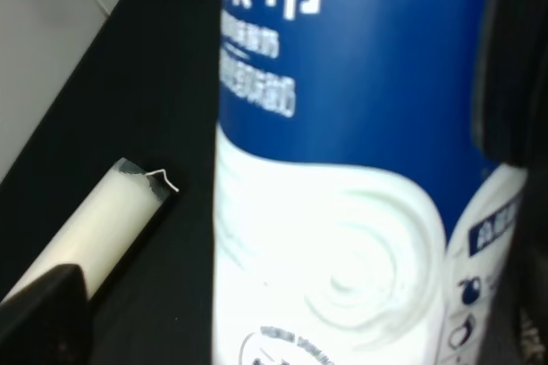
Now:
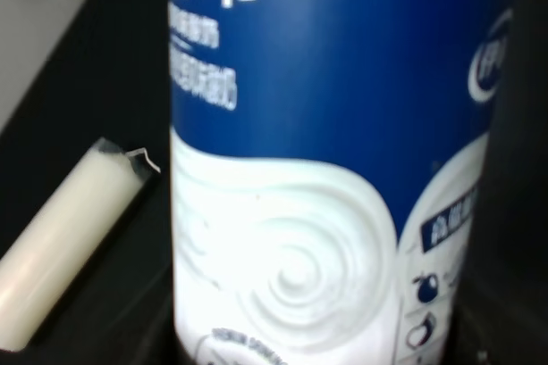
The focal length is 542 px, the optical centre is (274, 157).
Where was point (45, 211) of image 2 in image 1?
[64, 230]
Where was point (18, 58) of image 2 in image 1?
[40, 77]
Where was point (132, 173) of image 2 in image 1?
[151, 193]
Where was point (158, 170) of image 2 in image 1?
[176, 190]
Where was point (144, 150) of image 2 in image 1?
[163, 171]
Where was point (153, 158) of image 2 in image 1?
[171, 179]
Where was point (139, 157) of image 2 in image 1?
[158, 177]
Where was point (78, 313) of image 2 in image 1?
[94, 333]
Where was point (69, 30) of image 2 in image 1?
[90, 50]
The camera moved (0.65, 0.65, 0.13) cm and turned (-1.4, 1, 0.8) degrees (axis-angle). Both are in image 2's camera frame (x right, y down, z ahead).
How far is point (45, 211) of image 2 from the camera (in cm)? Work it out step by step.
Match in image 1: (64, 230)
Lens distortion: small
With the camera's turn undone = (64, 230) rotated by (1.4, -1, -0.8) degrees = (55, 220)
Parallax in x = 55 - 45 = 10 px
Pixels from centre = 55 - 274 = -219 px
Depth = (focal length * move right - pixels from centre * move ahead) / parallax = (542 * 0.65 - (-219) * 0.13) / 10 = (352.3 - (-28.47)) / 10 = 380.77 / 10 = 38.1 cm
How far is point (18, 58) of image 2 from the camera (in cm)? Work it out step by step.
Match in image 1: (40, 77)
Lens distortion: small
With the camera's turn undone = (40, 77) rotated by (1.4, -1, -0.8) degrees = (27, 66)
Parallax in x = 27 - 18 = 9 px, too small to triangulate
Estimated depth ~ 47.4 cm
